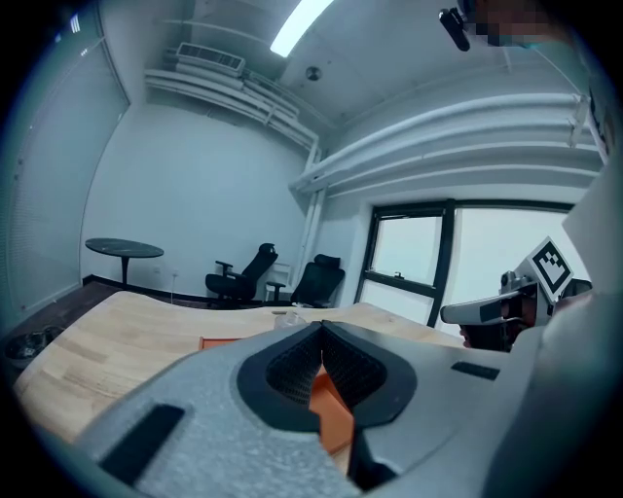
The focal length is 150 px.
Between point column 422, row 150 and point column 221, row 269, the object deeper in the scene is point column 221, row 269.
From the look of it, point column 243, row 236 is 1.94 metres from the camera.
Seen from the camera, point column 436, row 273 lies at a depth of 1.11 metres.
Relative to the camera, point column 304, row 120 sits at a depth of 2.03 metres.
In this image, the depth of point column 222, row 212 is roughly 1.75 metres.
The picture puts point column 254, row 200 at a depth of 1.98 metres.
